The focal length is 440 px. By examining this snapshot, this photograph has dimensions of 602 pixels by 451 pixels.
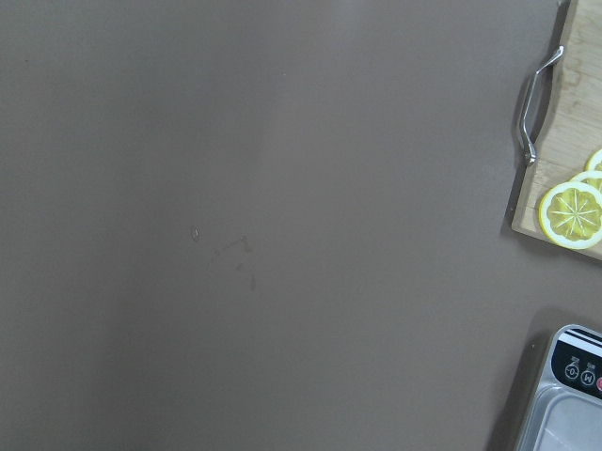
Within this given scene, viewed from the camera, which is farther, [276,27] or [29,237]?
[276,27]

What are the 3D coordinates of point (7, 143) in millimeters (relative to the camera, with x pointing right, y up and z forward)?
(-255, 74, 377)

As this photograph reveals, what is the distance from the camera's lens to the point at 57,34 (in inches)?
15.30

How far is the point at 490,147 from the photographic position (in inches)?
15.66

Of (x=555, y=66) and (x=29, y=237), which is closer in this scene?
(x=29, y=237)

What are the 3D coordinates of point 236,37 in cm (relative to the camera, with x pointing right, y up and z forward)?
(-5.9, 17.3, 39.6)

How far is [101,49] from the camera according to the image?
38.9 centimetres

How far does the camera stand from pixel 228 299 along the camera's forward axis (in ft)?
1.225

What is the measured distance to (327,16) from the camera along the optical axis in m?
0.402

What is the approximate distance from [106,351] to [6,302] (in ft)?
0.309

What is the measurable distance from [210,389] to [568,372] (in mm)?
297

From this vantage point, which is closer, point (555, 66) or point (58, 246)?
point (58, 246)

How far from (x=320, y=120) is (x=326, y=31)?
0.278 ft

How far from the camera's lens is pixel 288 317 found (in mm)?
375

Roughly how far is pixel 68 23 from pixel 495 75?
0.391 m

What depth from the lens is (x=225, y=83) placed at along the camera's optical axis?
1.285ft

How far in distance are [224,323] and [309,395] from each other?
9.4 cm

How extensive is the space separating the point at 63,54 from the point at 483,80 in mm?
380

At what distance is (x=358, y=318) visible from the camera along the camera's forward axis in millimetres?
377

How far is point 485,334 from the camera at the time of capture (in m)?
0.381

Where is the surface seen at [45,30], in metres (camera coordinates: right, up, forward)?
(-0.228, 0.177, 0.388)
